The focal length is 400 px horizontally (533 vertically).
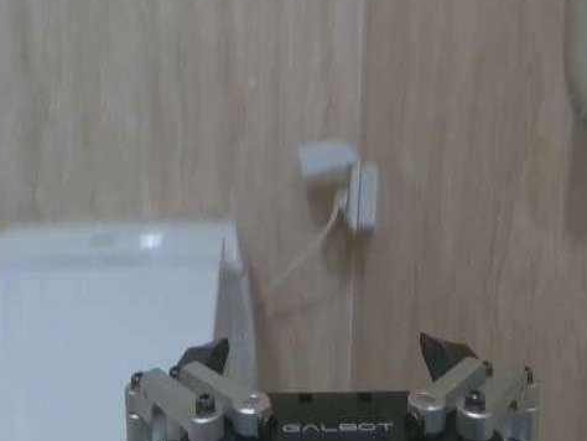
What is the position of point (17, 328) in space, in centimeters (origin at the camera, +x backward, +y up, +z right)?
(-49.4, -9.8, -33.1)

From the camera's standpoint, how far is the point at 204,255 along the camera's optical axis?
0.594 metres

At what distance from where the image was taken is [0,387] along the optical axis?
476mm

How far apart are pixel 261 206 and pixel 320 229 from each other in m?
0.130

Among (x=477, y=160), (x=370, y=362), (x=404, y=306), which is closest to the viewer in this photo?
(x=477, y=160)

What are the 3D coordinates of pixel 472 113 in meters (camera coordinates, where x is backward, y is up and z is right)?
(-0.486, 0.099, 0.221)

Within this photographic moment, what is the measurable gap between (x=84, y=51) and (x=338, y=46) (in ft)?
1.691

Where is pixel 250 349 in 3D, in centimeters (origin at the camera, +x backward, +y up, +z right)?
(-73.3, -17.7, -7.7)

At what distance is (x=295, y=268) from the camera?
0.868 metres

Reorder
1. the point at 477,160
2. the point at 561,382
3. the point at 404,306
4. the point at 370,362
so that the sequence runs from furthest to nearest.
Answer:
the point at 370,362 > the point at 404,306 > the point at 477,160 > the point at 561,382

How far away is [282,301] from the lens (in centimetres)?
88.1

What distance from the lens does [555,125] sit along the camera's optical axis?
346 millimetres

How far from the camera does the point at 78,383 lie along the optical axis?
0.479 meters

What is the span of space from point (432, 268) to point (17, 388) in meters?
0.545

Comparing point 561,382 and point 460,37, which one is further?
point 460,37

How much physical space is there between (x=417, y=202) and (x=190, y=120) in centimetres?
47.8

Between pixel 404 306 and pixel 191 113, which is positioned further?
pixel 191 113

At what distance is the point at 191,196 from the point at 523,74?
640 mm

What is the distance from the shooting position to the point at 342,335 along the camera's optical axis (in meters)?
0.883

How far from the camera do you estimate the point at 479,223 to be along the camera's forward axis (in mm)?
462

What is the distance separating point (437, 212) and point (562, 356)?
0.267 m

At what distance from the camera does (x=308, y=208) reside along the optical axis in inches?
34.06

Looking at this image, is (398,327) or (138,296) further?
(398,327)
